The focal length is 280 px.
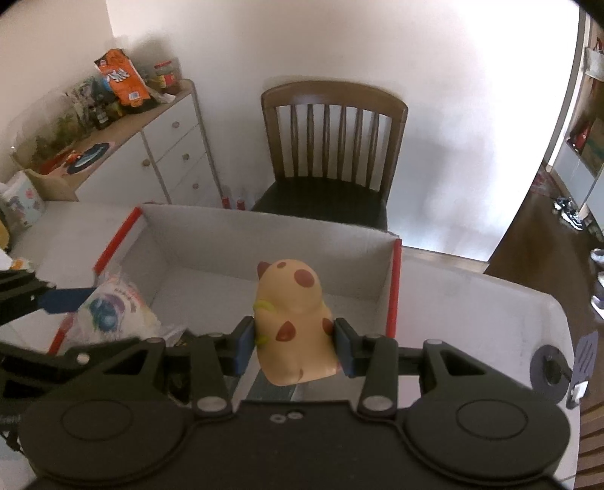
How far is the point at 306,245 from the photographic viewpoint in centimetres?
26.3

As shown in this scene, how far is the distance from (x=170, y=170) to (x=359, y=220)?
2.133ft

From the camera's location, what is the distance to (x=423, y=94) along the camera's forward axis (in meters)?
0.690

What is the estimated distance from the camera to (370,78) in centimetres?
70.7

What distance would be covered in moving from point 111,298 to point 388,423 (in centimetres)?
18.3

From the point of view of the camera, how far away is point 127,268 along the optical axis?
271mm

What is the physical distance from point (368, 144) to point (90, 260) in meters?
0.837

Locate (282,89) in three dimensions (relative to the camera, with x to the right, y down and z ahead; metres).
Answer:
(-0.040, -0.516, 0.754)

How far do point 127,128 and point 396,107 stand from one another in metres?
0.795

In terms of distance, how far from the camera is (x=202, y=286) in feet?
1.101

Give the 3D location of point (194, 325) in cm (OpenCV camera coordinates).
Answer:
(-11.6, 7.8, 30.3)

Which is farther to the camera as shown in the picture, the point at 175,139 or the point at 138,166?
the point at 175,139

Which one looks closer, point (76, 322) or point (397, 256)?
point (76, 322)

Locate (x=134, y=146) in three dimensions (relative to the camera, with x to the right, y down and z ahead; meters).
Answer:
(-0.463, -0.320, 0.668)

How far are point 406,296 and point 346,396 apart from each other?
0.451 feet

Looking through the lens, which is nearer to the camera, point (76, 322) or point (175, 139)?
point (76, 322)

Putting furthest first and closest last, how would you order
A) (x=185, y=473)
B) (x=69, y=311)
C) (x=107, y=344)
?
(x=69, y=311) → (x=107, y=344) → (x=185, y=473)

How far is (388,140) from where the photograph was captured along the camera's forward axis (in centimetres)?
80.3

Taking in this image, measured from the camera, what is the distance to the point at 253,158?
106.5cm

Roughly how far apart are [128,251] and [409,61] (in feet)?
2.763

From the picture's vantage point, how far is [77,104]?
2.008 feet

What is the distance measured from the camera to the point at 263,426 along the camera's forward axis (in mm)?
50

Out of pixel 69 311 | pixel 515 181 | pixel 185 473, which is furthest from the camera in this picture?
pixel 515 181
